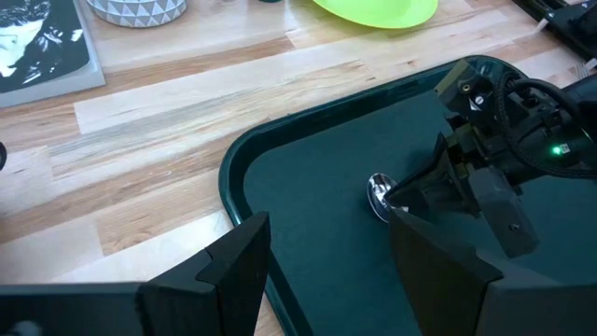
Depth comparison between the surface at [267, 255] and the surface at [18, 264]: which is farther? Reply in plain English. The farther one is the surface at [18, 264].
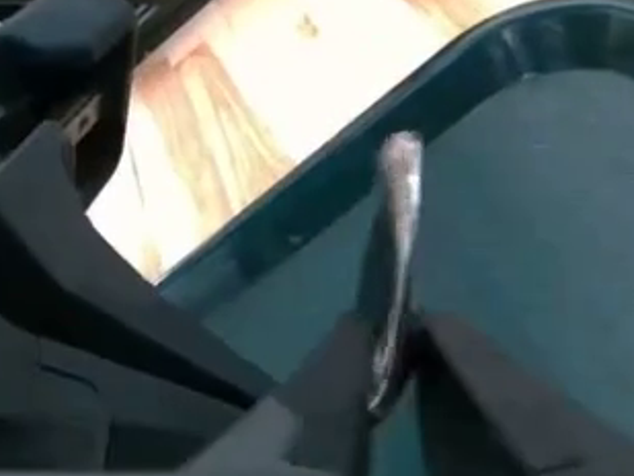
Depth comparison between the surface at [546, 19] and the surface at [52, 3]: which is farther? Reply in plain English. The farther one is the surface at [546, 19].
